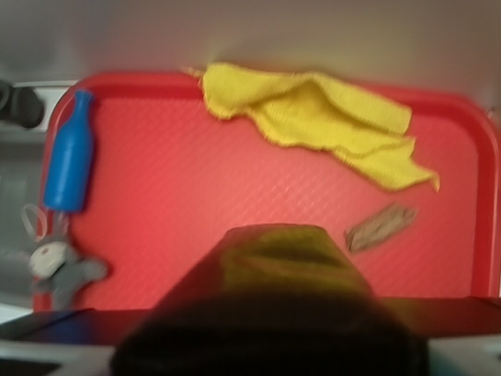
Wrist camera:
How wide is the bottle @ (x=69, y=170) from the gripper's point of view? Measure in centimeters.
I'd put it at 3.2cm.
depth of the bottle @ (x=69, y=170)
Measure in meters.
Somewhere near 0.251m.
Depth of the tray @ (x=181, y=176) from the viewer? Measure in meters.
About 0.269m.
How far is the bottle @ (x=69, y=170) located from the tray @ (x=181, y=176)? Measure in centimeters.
It's about 9.5cm.
